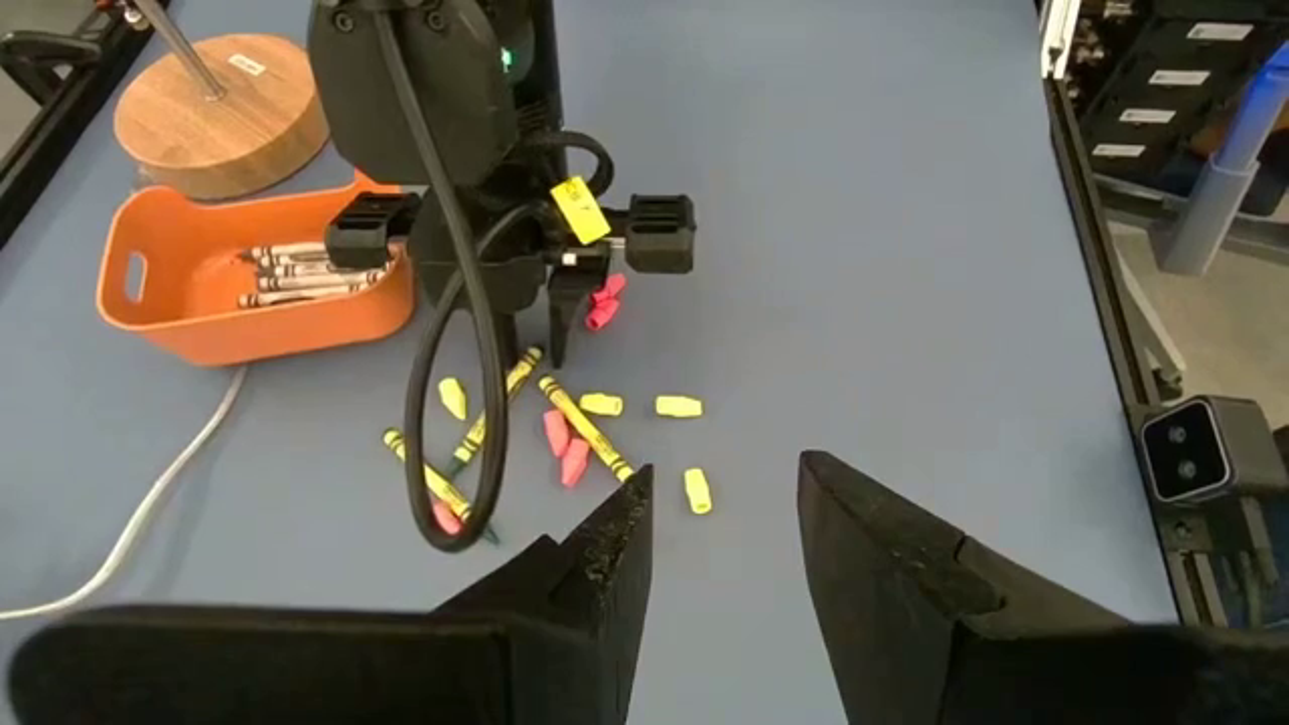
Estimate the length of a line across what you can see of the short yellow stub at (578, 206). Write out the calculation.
Physical size ≈ 2.8 cm
Edge pixels: (564, 181), (597, 239)
Size in the image = √((597 - 564)² + (239 - 181)²) = 67 px
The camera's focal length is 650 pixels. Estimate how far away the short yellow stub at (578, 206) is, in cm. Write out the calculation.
Depth = focal length × physical size / size in the image = 650 × 2.8 / 67 = 27.2 cm
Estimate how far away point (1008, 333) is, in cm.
38.7
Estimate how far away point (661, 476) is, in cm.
35.2
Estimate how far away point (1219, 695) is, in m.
0.035
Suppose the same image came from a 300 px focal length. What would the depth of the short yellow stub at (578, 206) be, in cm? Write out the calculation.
Depth = focal length × physical size / size in the image = 300 × 2.8 / 67 = 12.5 cm
